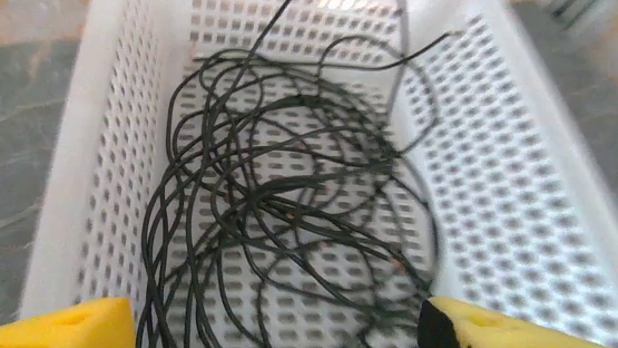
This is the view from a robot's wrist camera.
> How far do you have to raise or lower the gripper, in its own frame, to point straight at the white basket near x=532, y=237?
Down: 74 mm
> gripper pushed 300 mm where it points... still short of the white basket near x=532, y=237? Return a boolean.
False
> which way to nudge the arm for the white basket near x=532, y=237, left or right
right
